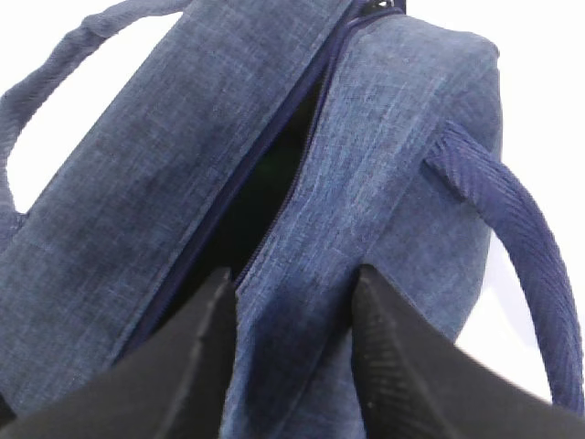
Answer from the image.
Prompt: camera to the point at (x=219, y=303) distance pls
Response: 9.9 centimeters

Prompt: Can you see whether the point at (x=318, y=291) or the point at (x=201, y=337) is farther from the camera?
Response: The point at (x=318, y=291)

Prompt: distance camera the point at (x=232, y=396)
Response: 11.7 centimeters

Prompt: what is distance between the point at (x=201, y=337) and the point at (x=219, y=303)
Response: 1.4 centimeters

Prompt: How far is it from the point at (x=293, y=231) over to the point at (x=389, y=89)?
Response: 4.7 centimeters

